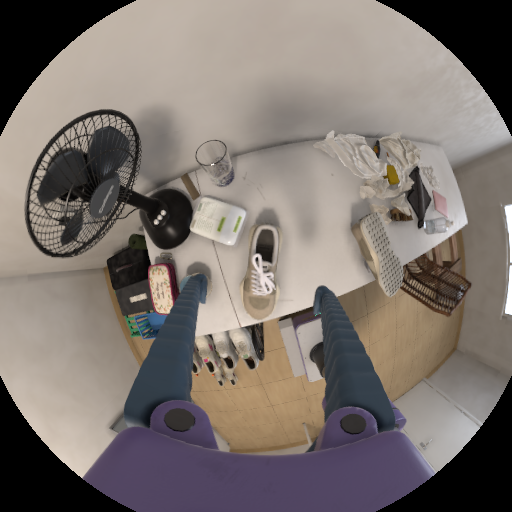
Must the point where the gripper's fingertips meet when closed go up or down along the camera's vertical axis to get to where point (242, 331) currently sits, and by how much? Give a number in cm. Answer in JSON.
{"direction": "down", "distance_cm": 29.3}

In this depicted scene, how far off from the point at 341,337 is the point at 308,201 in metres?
0.463

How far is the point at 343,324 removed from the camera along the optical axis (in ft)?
0.412

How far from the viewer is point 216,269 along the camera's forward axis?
0.503 metres

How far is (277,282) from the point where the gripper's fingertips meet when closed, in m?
0.211

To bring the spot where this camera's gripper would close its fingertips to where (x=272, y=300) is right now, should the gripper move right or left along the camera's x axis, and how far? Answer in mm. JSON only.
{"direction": "right", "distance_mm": 36}

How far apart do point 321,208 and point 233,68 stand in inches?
17.65

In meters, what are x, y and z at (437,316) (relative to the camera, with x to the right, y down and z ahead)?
(2.407, 0.802, 1.217)

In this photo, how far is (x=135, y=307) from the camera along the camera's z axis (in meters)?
0.619

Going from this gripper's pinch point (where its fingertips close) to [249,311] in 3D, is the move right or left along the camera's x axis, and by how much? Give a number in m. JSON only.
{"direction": "left", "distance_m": 0.027}

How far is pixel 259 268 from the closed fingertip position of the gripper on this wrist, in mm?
106

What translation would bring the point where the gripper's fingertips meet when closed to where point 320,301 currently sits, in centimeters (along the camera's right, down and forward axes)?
(9.3, 0.6, -4.6)

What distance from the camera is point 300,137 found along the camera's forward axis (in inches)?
18.62

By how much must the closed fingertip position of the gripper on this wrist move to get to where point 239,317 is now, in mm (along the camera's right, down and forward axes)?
(-60, 124, 208)

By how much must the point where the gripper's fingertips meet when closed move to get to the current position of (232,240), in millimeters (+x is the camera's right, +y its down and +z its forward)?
(-75, -110, 182)

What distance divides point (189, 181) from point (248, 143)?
0.749 ft

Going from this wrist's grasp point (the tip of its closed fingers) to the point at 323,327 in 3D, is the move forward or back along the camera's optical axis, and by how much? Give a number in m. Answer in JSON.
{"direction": "back", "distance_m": 0.127}

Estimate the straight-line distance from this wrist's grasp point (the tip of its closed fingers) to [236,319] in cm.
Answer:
25.6

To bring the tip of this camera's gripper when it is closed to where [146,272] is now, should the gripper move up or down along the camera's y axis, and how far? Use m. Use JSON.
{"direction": "down", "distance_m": 0.036}

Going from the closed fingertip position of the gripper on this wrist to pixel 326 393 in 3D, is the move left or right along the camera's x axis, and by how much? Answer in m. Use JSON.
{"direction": "right", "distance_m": 0.033}
